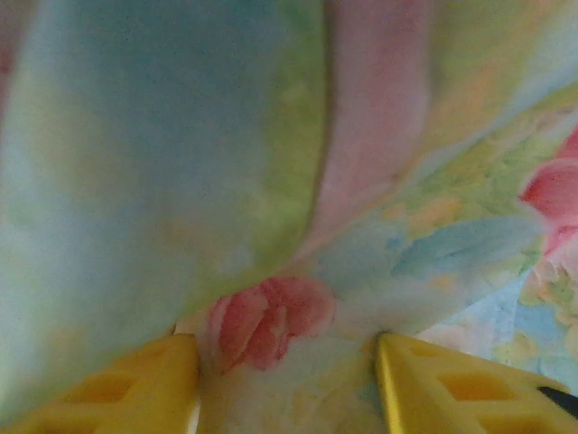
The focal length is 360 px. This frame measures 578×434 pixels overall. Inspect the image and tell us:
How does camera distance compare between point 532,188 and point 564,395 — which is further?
point 532,188

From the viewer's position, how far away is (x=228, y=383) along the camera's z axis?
81 mm

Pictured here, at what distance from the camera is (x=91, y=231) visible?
69mm

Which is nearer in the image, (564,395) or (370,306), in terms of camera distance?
(564,395)

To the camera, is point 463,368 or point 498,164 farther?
point 498,164

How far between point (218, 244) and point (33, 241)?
0.115 ft

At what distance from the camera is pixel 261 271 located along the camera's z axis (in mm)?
79

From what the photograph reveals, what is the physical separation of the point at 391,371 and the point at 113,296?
0.062 m

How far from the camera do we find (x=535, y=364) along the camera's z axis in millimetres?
100

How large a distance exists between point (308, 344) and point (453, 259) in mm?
45

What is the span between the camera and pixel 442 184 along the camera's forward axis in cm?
9.0

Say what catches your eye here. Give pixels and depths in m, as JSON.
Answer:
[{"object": "pale yellow-green-pink cloth", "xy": [271, 181], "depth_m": 0.074}]

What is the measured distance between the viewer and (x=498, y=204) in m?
0.095

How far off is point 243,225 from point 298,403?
0.043m

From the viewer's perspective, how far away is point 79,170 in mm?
67

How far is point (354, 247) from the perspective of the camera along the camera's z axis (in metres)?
0.084

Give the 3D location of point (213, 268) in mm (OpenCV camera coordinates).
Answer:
(-15, 11, 77)

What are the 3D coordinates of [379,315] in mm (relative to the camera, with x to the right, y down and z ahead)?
(24, 24, 88)
